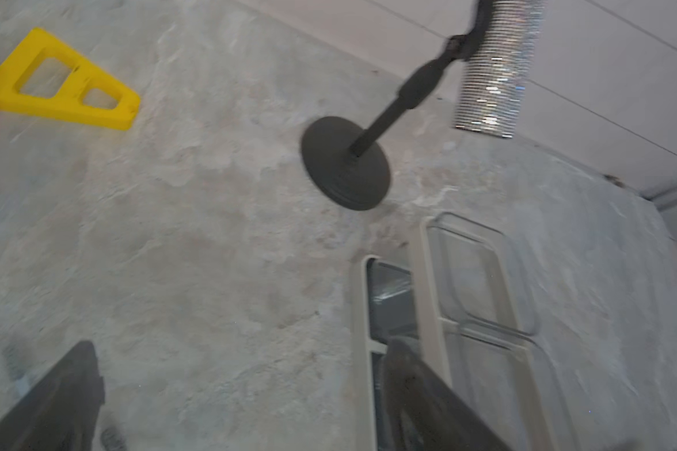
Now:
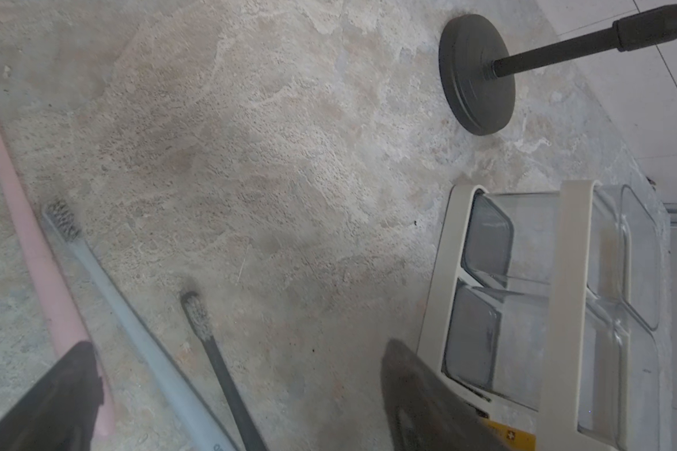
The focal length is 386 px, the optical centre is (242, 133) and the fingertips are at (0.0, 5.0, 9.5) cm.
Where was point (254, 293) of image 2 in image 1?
[146, 437]
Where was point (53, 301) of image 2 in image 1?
out of view
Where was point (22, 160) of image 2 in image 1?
out of view
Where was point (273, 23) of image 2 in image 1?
[129, 196]
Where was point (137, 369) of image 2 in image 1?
out of view
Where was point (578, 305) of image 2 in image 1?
[437, 336]
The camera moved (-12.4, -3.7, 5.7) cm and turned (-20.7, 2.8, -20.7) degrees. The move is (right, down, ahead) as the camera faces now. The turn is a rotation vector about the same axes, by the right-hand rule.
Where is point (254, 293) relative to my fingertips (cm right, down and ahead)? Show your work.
Same point in image 1: (146, 437)
Lens distortion: small
Corrected for the turn = (146, 437) rotated by (20.7, -2.8, 20.7) degrees = (79, 215)
Parallax in x = 79 − 254 = -175 px
Pixels from centre = 79 − 242 = -163 px
Depth = (focal length × move right − pixels from centre × move ahead) / parallax = (386 × (-12.4) − (-163) × 5.7) / (-175) = (-4786.4 − (-929.1)) / (-175) = -3857.3 / (-175) = 22.0 cm
Right of the camera ≈ 0.7 cm
Down from the camera ≈ 8.6 cm
Offset = (right, down, depth) − fingertips = (0.7, 8.6, 22.0) − (0.0, 5.0, 9.5) = (0.7, 3.6, 12.5) cm
Is that point where the fingertips would close? no
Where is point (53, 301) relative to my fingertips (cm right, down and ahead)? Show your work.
Same point in image 1: out of view, so can't triangulate
Estimated depth ≈ 17.1 cm
Right of the camera ≈ -8.3 cm
Down from the camera ≈ 7.0 cm
Offset = (right, down, depth) − fingertips = (-8.3, 7.0, 17.1) − (0.0, 5.0, 9.5) = (-8.3, 2.0, 7.6) cm
Is that point where the fingertips would close? no
